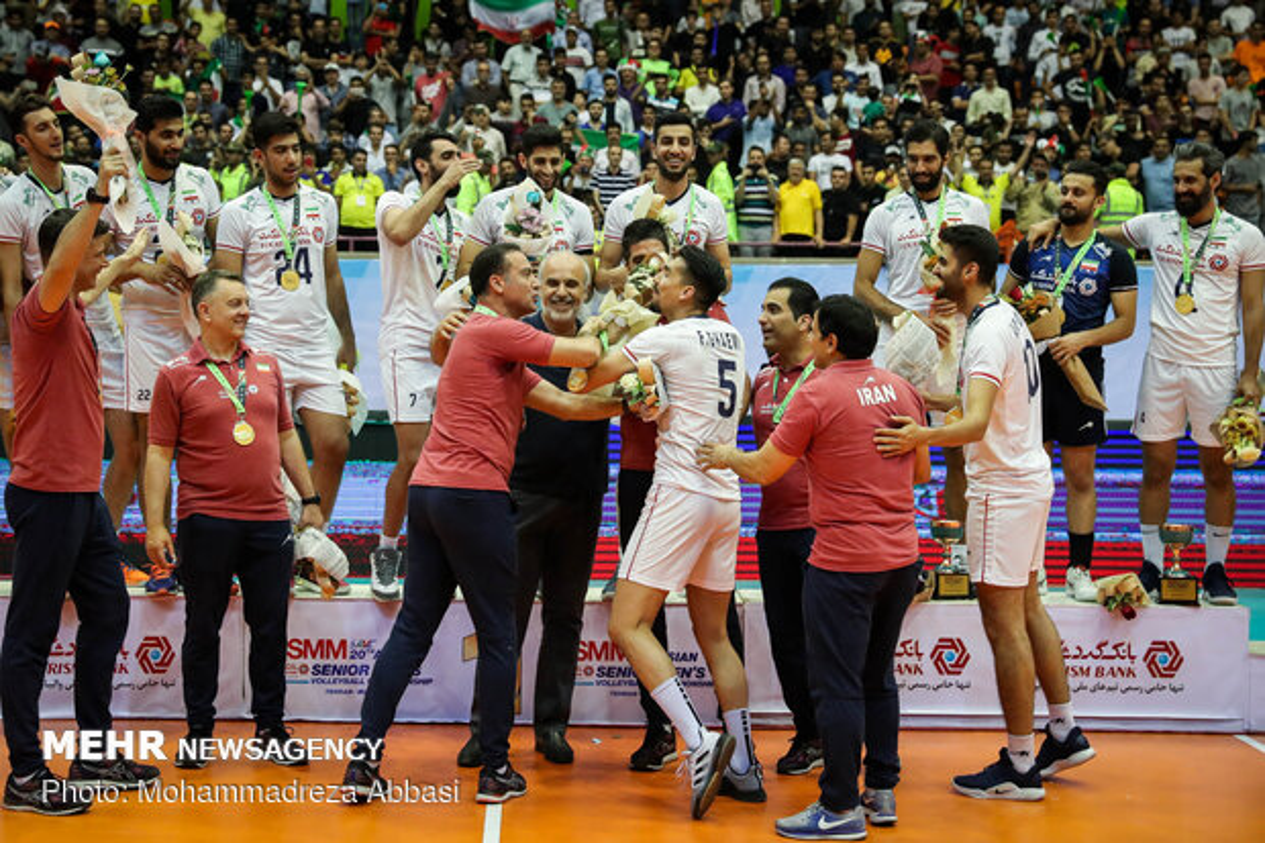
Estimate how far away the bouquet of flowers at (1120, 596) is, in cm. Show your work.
Endpoints: (1096, 597), (1150, 597)
Actual span ≈ 28.2 cm
Apparent span = 1150 - 1096 = 54 px
Focal length ≈ 1400 px
Distance from the camera = focal length × actual span / apparent span = 1400 × 28.2 / 54 = 731.1 cm
